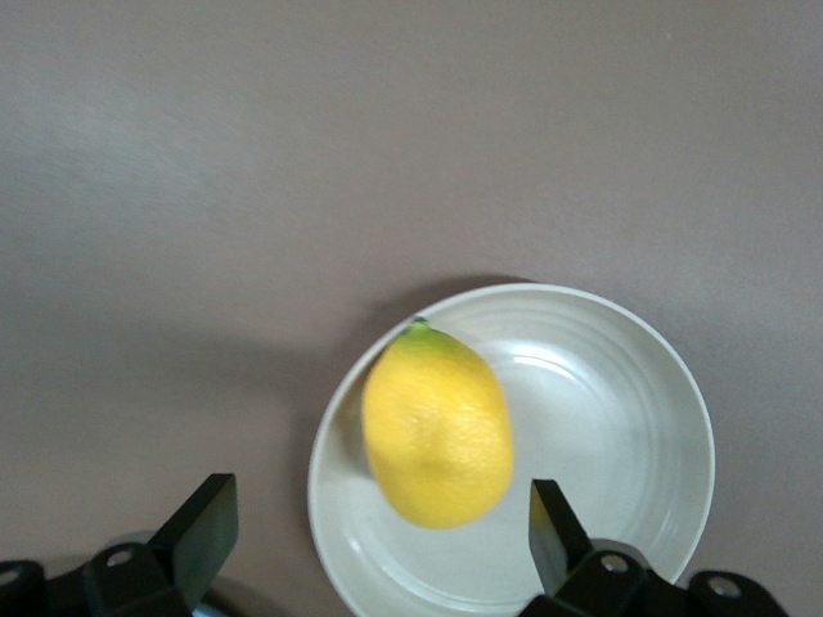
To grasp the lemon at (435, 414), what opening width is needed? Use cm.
5.7 centimetres wide.
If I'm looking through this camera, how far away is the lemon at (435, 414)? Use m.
The lemon at (435, 414) sits about 0.187 metres away.
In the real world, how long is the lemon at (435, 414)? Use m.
I'd put the lemon at (435, 414) at 0.086 metres.
